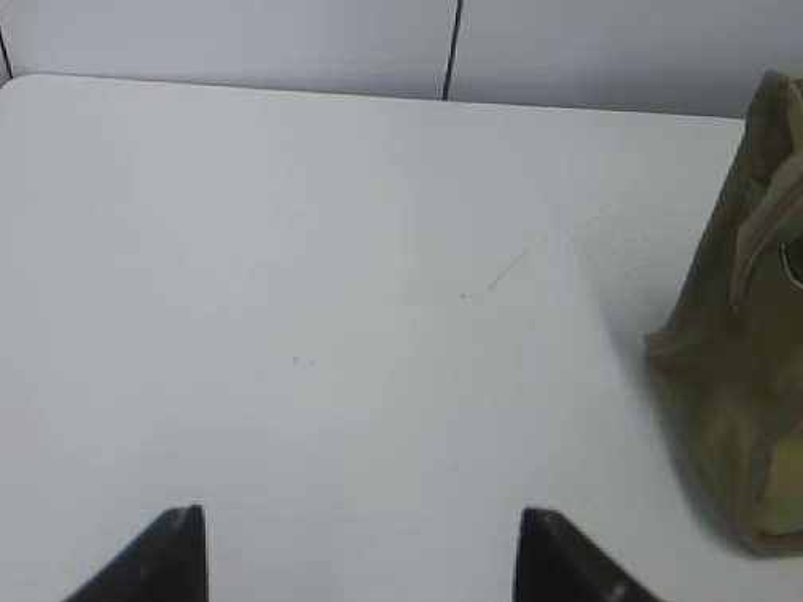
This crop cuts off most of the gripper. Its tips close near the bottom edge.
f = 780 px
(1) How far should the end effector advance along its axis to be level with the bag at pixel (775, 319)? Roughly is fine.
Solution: The bag at pixel (775, 319) is 0.27 metres ahead.
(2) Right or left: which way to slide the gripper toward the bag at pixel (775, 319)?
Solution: I'd say right.
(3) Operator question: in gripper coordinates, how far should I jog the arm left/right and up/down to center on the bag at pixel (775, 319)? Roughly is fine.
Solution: It's 0.21 metres to the right and 0.05 metres down in the gripper's frame.
